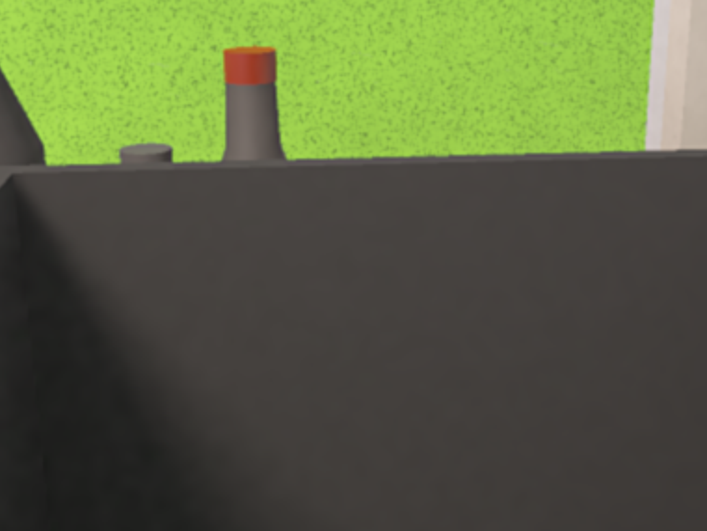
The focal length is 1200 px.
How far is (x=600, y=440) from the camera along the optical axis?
1.590 ft

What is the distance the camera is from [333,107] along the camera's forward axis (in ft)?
3.17

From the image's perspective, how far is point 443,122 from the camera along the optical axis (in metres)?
1.00

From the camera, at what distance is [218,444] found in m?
0.48

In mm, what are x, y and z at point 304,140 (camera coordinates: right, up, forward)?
(-40, 100, 968)

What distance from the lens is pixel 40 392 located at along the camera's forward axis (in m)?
0.47

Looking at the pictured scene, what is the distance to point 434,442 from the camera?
18.95 inches

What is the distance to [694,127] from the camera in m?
2.37

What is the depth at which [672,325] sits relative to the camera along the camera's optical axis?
18.53 inches

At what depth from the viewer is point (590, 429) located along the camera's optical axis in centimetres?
48.3
